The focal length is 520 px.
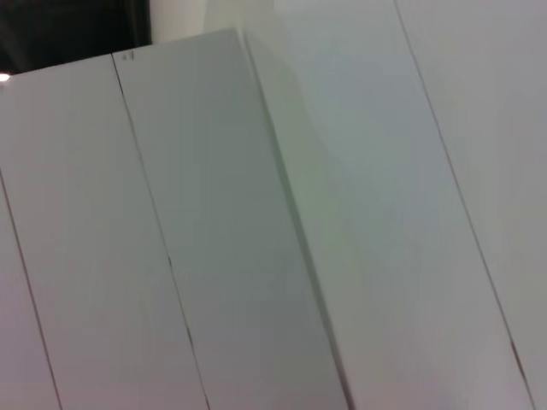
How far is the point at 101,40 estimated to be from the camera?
4.29 meters

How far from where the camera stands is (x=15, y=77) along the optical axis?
1.49 meters

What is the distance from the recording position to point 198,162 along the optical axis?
1.50m

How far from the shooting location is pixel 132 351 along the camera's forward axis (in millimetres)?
1426

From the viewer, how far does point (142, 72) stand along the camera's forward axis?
1.52m

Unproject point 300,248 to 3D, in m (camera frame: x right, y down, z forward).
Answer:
(0.061, 0.119, 1.475)

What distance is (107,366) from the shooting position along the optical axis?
1418mm

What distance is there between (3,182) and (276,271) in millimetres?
801

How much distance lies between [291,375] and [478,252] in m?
0.91

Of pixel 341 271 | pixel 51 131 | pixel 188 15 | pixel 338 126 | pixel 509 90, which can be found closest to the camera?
pixel 509 90

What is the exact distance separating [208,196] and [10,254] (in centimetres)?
55.9

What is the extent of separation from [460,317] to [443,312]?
40mm

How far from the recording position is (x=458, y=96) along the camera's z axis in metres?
0.61

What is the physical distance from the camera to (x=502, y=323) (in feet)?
2.10

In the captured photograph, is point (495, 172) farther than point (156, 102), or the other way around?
point (156, 102)

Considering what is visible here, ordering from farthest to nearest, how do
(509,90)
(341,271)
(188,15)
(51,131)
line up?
(188,15) > (51,131) > (341,271) > (509,90)

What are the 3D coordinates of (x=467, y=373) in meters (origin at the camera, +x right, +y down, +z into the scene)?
(0.269, 0.238, 0.748)

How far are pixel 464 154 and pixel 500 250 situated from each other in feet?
0.40

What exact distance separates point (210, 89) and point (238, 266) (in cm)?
52.7

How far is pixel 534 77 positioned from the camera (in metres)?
0.50

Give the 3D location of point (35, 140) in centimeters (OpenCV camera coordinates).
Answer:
(-68.8, -18.9, 147.6)

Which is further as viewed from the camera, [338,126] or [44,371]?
[44,371]
